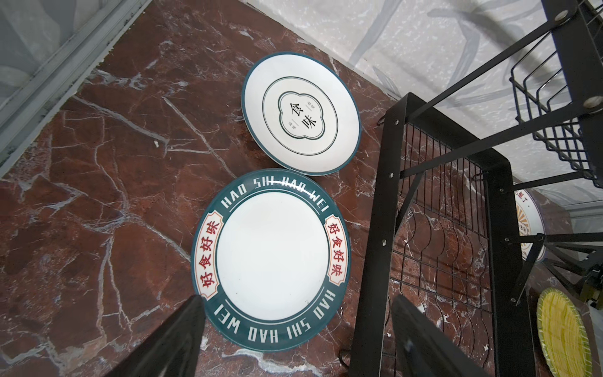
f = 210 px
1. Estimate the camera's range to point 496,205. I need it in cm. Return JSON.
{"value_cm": 43}
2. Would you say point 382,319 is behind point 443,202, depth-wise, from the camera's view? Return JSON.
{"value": false}
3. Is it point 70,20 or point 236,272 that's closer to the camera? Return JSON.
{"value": "point 236,272"}
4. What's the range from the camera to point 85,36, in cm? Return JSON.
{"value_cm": 30}
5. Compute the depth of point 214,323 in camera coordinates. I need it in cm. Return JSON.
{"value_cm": 22}
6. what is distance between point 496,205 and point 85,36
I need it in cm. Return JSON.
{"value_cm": 75}
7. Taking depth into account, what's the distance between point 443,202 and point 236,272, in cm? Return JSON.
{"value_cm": 41}
